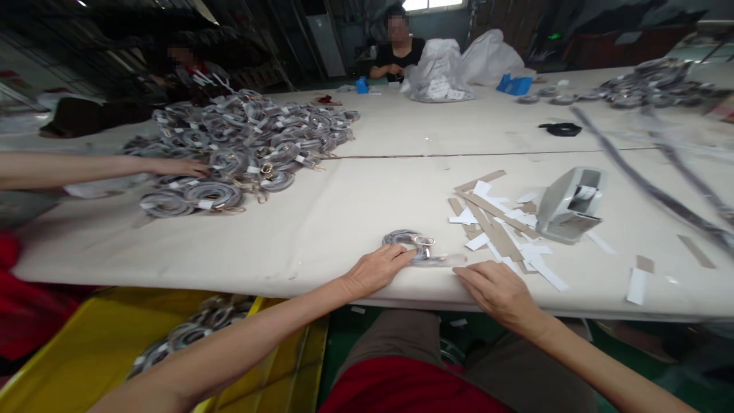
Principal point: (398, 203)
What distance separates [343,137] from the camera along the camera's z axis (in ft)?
2.524

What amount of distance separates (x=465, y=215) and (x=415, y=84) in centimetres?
115.5

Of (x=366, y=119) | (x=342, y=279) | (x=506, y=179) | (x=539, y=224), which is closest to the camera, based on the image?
(x=342, y=279)

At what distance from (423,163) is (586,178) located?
405mm

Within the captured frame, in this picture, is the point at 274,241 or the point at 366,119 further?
the point at 366,119

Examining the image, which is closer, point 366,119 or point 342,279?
point 342,279

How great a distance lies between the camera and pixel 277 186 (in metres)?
0.558

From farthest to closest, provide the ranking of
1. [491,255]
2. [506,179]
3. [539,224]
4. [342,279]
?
[506,179] → [539,224] → [491,255] → [342,279]

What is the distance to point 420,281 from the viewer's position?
1.128ft

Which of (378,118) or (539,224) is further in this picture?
(378,118)

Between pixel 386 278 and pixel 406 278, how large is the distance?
52mm

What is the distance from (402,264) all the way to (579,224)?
0.325 metres

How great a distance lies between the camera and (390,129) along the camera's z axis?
0.841 meters

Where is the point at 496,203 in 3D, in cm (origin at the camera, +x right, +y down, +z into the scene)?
(24.7, -0.1, 46.5)

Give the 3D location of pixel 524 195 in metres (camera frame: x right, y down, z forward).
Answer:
(0.325, -0.026, 0.477)

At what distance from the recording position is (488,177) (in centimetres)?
53.8

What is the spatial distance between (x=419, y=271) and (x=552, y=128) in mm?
846

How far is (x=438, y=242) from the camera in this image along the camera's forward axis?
0.400m

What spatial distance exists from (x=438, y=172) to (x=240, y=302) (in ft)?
3.462

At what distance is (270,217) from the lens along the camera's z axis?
0.497m

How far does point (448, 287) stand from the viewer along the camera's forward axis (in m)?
0.339

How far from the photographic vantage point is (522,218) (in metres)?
0.425

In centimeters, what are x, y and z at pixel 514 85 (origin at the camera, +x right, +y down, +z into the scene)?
(64.9, -87.4, 103.3)
